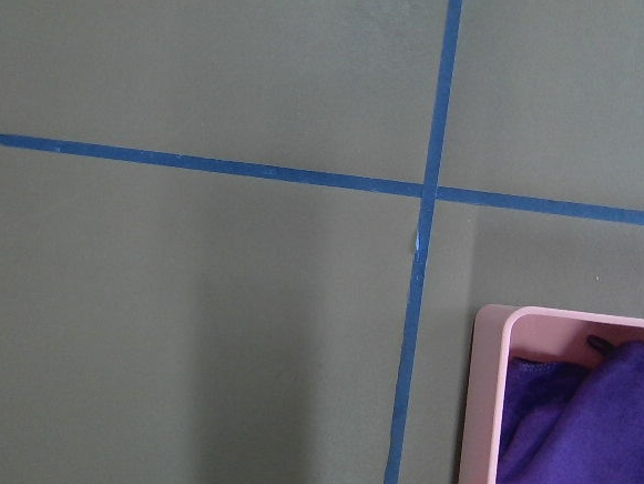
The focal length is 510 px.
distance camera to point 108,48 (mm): 397
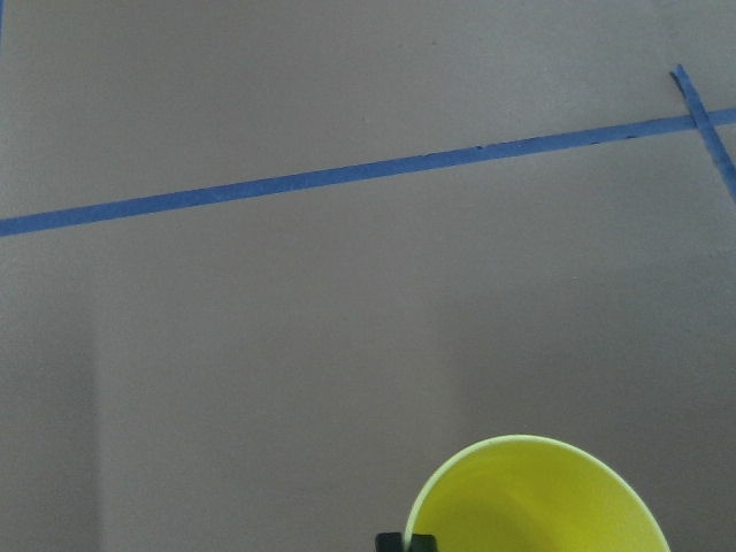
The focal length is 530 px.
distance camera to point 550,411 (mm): 250
